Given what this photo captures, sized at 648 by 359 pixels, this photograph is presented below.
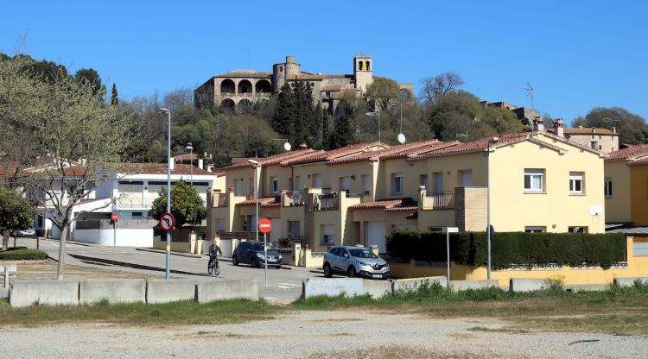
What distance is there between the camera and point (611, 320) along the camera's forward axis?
23562 millimetres

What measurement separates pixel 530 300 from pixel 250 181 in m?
40.2

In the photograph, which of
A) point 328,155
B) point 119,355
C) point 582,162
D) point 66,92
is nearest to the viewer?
point 119,355

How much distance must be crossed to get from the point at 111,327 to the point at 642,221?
40.0m

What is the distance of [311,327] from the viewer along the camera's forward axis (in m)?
22.1

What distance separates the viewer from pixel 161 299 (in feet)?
88.6

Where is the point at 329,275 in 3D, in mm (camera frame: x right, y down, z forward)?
(264, 4527, 44844)

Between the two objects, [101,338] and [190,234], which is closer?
[101,338]

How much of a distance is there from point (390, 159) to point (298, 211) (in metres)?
7.02

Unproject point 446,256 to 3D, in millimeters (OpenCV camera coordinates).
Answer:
(5417, 3426, 42281)

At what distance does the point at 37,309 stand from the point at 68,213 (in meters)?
10.9

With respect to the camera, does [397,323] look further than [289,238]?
No

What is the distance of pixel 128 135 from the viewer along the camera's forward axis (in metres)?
39.2

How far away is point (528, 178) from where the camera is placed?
1874 inches

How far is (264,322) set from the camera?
23422 mm

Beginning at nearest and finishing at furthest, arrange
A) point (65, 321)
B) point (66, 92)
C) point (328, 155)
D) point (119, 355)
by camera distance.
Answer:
1. point (119, 355)
2. point (65, 321)
3. point (66, 92)
4. point (328, 155)

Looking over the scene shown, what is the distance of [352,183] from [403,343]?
37.5m

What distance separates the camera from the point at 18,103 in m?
38.3

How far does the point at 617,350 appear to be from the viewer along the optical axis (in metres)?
17.7

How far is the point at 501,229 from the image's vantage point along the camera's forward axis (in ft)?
151

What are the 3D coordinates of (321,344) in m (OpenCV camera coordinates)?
(-0.04, 3.25, 18.72)

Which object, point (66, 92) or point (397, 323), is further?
point (66, 92)

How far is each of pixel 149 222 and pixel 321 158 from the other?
2251 cm
